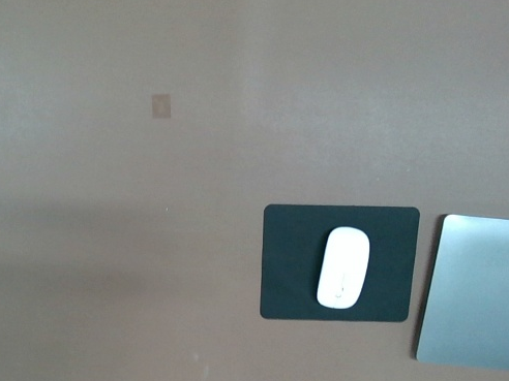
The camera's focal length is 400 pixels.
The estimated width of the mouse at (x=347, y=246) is 6 cm.
